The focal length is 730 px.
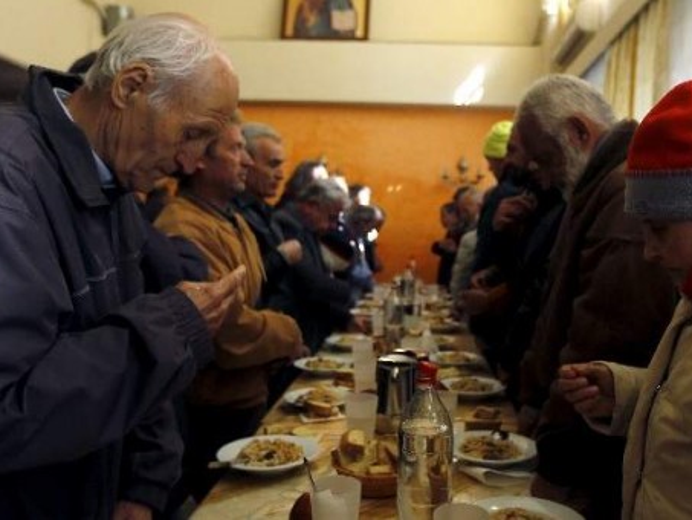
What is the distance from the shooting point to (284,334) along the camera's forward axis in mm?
2336

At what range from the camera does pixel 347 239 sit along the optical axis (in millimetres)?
4846

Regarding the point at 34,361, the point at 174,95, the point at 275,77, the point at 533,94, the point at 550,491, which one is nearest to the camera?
the point at 34,361

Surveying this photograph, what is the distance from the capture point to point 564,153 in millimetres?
2099

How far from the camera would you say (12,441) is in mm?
980

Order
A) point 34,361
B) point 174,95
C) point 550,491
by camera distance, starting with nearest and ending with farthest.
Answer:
point 34,361
point 174,95
point 550,491

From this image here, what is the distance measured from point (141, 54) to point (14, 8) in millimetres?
5556

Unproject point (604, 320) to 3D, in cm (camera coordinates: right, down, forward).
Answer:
(59, 14, 164)

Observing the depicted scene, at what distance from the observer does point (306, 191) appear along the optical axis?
4039 mm

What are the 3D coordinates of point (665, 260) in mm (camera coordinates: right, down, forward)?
(544, 1, 1205)

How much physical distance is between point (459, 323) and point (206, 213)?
2.31 metres

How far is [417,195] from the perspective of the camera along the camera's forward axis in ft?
29.8

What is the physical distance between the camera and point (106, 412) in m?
1.05

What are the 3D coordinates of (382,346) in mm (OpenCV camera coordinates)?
(149, 348, 2930)

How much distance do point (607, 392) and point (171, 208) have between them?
4.99 feet

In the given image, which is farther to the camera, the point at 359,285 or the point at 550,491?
the point at 359,285

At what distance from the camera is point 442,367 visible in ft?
9.67

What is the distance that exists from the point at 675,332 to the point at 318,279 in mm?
2318

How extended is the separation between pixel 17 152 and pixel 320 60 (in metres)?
7.96

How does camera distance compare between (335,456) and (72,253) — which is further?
(335,456)

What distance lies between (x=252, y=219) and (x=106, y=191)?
1.82 metres

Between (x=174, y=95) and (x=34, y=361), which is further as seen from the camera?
(x=174, y=95)

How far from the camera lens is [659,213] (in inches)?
45.4
